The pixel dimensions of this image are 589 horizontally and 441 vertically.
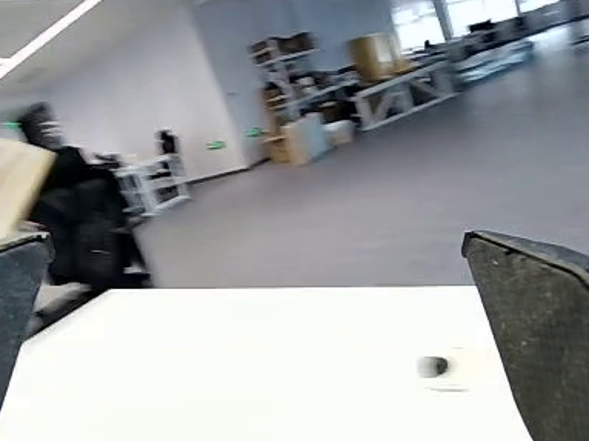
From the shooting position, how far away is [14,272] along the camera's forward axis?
0.078 metres

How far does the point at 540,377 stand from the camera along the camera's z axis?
3.02 inches

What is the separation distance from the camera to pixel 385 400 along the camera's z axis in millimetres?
362

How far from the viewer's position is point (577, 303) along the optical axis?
6.8 centimetres

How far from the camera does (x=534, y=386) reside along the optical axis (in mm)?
78
